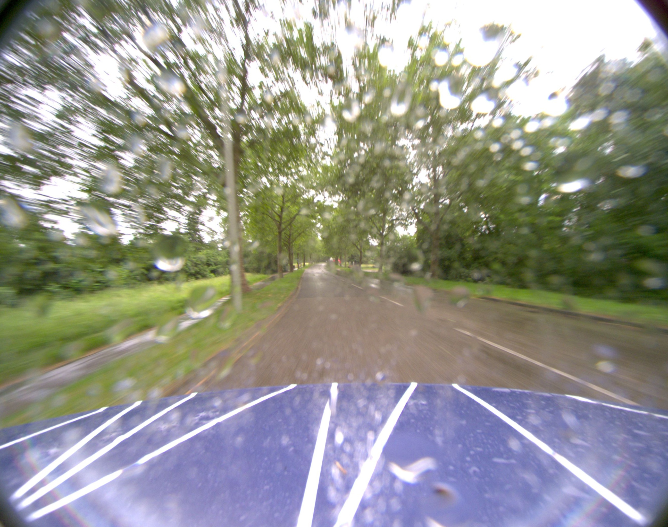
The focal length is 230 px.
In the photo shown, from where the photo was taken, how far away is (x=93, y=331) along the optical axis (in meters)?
10.4

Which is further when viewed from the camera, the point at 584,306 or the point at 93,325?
the point at 93,325

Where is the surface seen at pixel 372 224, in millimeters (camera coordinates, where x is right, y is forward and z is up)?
(5794, 36763, 6611)

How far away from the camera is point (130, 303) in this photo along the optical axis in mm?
15882

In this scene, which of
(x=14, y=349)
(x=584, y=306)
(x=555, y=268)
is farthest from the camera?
(x=555, y=268)

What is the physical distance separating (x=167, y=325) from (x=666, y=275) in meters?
22.8

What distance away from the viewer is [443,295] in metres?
10.9

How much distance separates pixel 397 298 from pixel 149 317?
1351cm

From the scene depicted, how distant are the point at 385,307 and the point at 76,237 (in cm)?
1192

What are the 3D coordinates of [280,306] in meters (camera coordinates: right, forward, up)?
(-1.97, 8.37, -1.43)

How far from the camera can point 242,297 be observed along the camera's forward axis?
33.9 ft

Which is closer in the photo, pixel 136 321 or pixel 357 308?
pixel 357 308

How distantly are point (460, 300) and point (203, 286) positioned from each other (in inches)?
1082

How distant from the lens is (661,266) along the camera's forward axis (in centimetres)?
942

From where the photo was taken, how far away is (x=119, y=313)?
1288 cm

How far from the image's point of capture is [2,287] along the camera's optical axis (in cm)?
1582

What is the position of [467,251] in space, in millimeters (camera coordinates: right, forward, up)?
(16832, 29846, 1808)

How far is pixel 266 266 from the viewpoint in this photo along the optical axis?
220 feet

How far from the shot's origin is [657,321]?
5.01 meters

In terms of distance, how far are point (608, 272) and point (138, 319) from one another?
78.2 ft

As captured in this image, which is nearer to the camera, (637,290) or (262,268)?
(637,290)

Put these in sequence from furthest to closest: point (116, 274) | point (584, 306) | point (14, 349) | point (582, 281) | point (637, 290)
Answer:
point (116, 274), point (582, 281), point (637, 290), point (14, 349), point (584, 306)

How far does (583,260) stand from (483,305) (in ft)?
19.6
